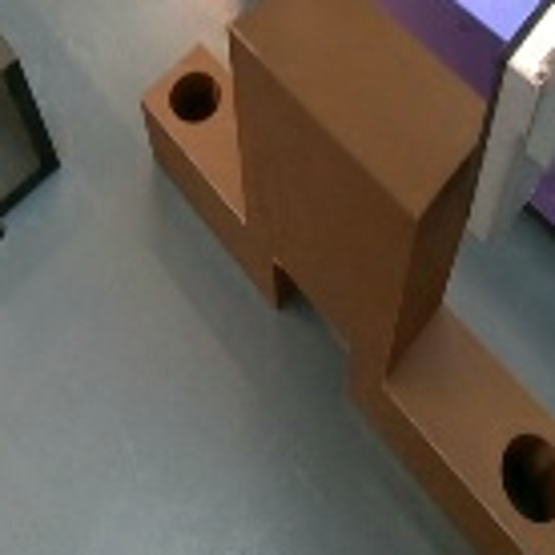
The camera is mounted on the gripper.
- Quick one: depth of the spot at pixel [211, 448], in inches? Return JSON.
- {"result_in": 9}
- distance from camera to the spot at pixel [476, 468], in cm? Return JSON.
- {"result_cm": 18}
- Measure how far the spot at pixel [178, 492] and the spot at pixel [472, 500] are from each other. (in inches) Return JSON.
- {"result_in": 4}
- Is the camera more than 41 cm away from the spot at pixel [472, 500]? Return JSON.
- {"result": false}
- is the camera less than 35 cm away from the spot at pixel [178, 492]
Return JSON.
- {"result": true}
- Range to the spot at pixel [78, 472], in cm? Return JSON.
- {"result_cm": 22}
